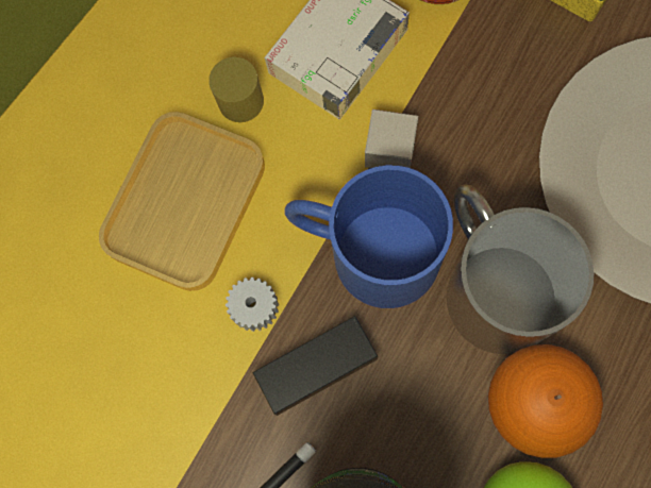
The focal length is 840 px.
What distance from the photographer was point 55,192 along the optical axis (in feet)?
2.178

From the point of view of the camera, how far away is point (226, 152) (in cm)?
66.2

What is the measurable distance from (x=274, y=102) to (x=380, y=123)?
0.096 m

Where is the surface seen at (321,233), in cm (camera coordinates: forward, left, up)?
(61.8, 0.3, 0.8)

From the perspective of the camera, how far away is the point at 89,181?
0.665 m

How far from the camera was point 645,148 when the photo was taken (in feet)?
2.113

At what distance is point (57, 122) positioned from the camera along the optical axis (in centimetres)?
67.8

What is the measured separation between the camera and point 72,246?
0.653 metres

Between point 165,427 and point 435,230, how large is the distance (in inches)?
9.67

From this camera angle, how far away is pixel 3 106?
1674 millimetres

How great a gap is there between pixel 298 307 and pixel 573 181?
0.753 ft

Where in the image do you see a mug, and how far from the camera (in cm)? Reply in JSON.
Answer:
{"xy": [383, 234], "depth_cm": 63.8}

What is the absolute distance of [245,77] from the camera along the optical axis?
2.083 feet

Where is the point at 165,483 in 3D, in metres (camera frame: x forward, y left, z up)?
(0.607, 0.116, -0.173)

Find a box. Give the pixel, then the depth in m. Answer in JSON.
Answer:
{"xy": [315, 366], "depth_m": 0.598}

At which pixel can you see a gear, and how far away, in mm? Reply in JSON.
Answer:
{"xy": [248, 297], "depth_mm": 613}

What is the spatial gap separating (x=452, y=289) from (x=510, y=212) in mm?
77
